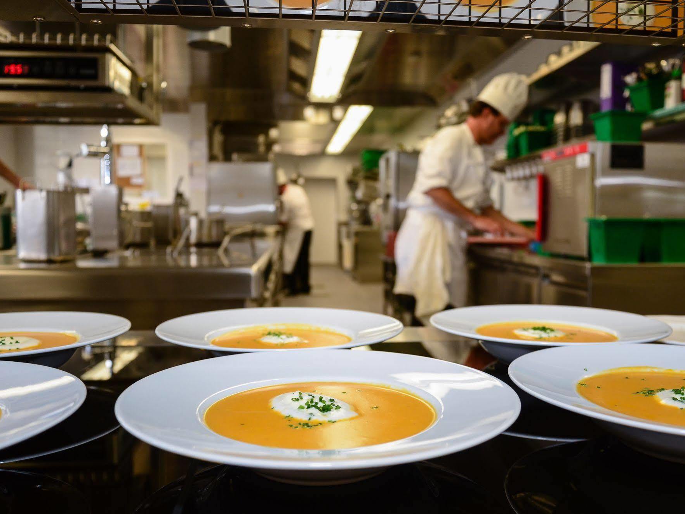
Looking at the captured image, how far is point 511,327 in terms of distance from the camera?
110 cm

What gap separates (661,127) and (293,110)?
533 cm

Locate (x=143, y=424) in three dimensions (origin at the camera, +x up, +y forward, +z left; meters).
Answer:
(-0.13, 0.46, 0.16)

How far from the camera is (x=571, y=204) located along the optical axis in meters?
2.77

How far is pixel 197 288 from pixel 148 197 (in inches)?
306

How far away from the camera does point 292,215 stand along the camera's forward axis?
29.0ft

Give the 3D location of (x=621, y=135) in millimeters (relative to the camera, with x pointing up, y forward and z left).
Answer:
(590, 2729, -1350)

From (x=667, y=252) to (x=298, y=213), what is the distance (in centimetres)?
675

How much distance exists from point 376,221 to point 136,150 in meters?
4.41

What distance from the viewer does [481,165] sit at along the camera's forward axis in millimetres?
3264

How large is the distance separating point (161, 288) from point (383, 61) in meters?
3.23

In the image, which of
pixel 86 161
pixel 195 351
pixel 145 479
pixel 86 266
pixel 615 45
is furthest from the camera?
pixel 86 161

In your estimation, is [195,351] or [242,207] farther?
[242,207]

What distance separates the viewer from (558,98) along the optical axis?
431 centimetres

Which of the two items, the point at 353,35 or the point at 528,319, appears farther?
the point at 353,35

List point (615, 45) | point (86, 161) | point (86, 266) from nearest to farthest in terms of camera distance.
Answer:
point (86, 266) → point (615, 45) → point (86, 161)

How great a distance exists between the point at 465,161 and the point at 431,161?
0.22 metres

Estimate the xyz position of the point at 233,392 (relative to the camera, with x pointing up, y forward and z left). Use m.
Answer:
(-0.15, 0.65, 0.12)

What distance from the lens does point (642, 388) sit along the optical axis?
677 mm

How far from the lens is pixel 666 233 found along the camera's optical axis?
2460mm

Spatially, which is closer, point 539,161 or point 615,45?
point 615,45

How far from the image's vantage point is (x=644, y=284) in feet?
8.09

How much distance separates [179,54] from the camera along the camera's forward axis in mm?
5600
